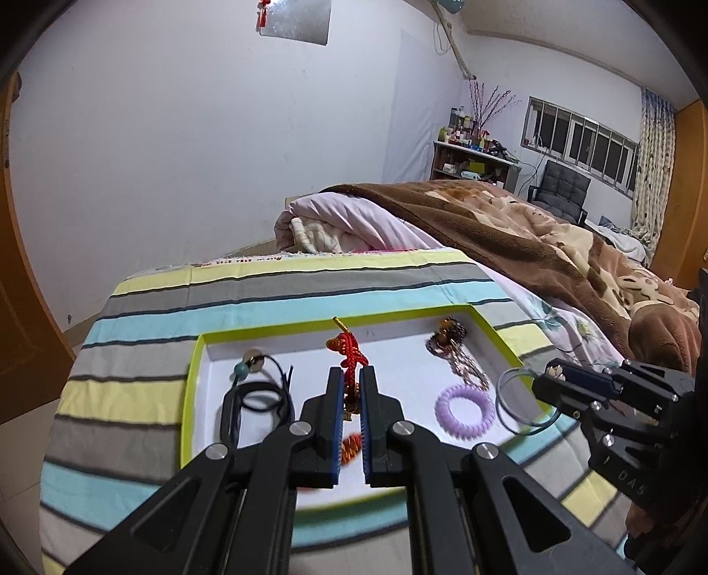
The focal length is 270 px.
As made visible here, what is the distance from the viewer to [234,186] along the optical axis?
108.3cm

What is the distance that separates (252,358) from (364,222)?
44.3 cm

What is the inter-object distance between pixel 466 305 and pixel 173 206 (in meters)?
1.158

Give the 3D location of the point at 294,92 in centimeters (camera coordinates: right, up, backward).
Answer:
(-26.8, 101.5, -99.7)

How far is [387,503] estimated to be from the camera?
0.146m

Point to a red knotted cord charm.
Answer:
(349,354)

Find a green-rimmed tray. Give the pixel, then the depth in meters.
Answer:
[191,399], 0.165 meters

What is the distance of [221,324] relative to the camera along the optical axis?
0.267m

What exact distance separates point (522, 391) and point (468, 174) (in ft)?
7.447

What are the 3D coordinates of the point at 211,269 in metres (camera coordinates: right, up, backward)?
(-0.196, 0.049, -0.347)

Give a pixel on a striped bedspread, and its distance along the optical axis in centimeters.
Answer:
(146,319), 25.6 centimeters

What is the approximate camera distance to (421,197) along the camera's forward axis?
692 millimetres

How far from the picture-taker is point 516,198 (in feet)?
4.343

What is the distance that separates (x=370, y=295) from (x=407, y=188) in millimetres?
584

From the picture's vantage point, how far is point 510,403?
0.692ft

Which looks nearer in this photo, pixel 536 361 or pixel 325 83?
pixel 536 361

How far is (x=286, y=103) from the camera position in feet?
3.312

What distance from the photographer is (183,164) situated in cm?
85.7

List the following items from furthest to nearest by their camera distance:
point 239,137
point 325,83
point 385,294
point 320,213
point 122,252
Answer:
point 325,83, point 239,137, point 122,252, point 320,213, point 385,294

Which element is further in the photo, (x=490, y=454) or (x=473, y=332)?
(x=473, y=332)

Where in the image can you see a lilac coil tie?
(465, 411)
